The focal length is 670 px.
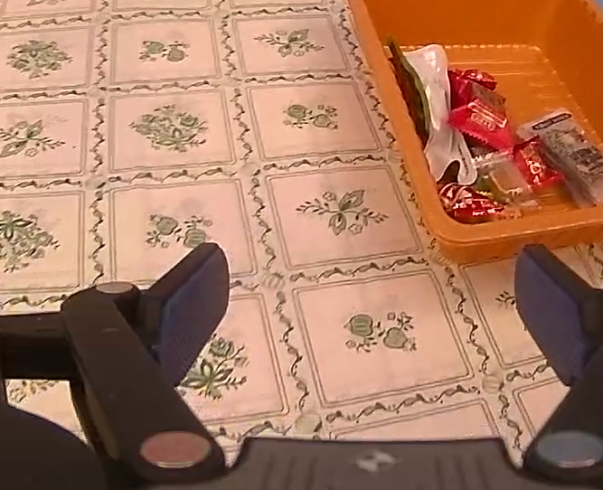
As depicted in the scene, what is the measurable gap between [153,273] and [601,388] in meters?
0.331

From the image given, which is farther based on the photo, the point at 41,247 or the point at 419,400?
the point at 41,247

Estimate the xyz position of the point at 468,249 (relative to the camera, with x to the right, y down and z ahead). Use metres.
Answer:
(0.092, 0.004, 0.370)

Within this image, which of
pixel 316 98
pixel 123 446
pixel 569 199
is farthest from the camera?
pixel 316 98

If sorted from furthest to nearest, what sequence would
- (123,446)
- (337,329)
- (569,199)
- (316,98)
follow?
(316,98)
(569,199)
(337,329)
(123,446)

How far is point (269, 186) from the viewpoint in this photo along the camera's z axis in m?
0.427

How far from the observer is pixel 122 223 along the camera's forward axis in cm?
40.0

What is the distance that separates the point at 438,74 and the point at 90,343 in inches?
15.99

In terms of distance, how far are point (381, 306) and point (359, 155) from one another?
0.119 m

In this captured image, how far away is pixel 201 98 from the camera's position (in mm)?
471

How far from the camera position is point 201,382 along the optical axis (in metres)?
0.344

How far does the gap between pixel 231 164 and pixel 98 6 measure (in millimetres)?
209

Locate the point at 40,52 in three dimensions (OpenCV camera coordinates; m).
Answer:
(-0.208, -0.140, 0.487)

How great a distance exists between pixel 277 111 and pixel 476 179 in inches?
5.77

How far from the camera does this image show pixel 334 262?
395mm

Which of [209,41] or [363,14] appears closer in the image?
[363,14]

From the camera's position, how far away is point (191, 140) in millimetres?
445

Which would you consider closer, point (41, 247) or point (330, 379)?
point (330, 379)

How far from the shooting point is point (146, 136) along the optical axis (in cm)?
44.5

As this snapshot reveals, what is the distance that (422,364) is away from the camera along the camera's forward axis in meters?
0.358

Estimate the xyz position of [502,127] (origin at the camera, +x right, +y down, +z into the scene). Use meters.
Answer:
(0.136, -0.078, 0.439)

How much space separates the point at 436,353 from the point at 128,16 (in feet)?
1.180

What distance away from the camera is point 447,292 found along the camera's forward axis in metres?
0.388
